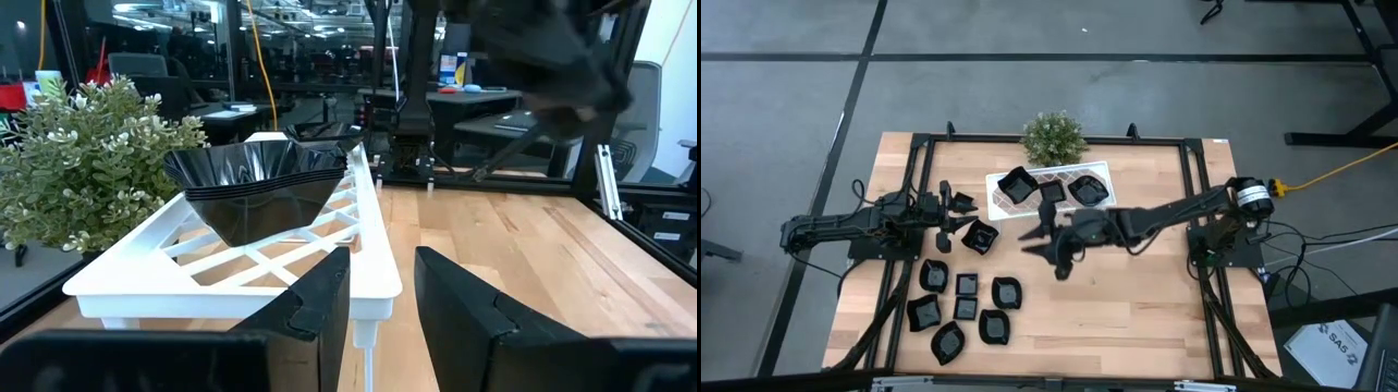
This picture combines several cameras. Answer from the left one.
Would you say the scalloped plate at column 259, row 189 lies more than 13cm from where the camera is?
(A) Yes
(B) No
(A) Yes
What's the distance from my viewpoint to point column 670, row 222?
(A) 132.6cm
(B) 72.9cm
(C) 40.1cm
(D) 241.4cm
(B) 72.9cm
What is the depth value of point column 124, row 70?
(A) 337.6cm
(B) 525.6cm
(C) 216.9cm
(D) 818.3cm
(A) 337.6cm
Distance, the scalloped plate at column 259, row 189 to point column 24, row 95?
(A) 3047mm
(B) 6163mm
(A) 3047mm
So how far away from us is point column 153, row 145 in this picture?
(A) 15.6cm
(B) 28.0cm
(B) 28.0cm
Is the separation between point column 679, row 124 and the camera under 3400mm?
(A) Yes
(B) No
(A) Yes
